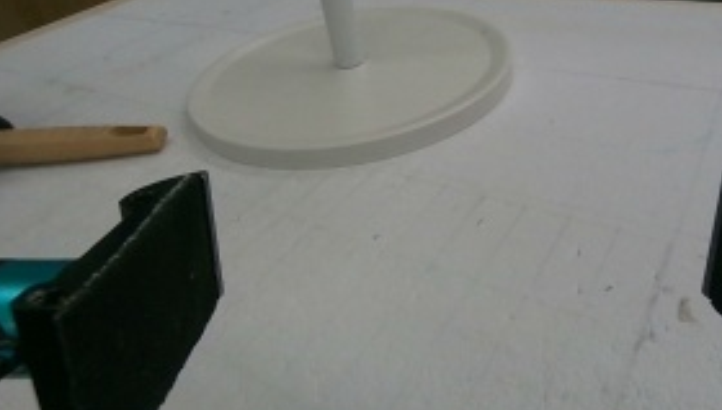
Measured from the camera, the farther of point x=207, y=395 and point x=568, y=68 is point x=568, y=68.
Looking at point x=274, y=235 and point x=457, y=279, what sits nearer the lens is point x=457, y=279.
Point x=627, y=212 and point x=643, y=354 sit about 7 cm from each other.
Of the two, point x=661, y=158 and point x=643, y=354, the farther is point x=661, y=158.
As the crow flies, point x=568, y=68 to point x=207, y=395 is 27 cm.
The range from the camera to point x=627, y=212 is 22 cm.
